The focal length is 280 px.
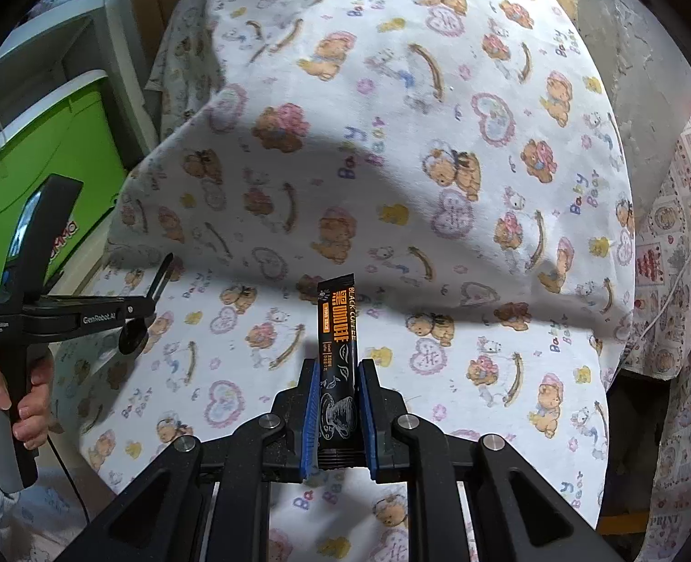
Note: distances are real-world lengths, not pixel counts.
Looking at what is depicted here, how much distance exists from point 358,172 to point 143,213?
216 millimetres

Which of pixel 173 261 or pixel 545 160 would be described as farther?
pixel 173 261

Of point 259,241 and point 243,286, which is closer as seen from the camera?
point 259,241

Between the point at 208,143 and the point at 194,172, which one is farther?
the point at 194,172

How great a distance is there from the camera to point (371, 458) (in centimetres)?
6.3

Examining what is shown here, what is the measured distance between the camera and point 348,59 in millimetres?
128

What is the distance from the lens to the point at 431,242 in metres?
0.16

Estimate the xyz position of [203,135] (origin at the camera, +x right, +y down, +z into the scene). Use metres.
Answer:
(-0.092, -0.097, 0.150)

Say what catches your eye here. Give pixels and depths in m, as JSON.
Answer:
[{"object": "cloth", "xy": [430, 169], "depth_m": 0.139}, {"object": "black coffee sachet", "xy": [336, 335], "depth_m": 0.126}]

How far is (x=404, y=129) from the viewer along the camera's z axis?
0.13m

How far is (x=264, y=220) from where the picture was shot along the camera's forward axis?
0.19m

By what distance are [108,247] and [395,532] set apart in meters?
0.40

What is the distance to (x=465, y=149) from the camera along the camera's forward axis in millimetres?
138

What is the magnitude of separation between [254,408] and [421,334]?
13.0cm

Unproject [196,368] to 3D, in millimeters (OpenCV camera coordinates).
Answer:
(-119, 68, 194)

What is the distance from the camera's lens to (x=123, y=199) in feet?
0.69

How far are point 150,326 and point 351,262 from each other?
0.673ft

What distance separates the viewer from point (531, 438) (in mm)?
133
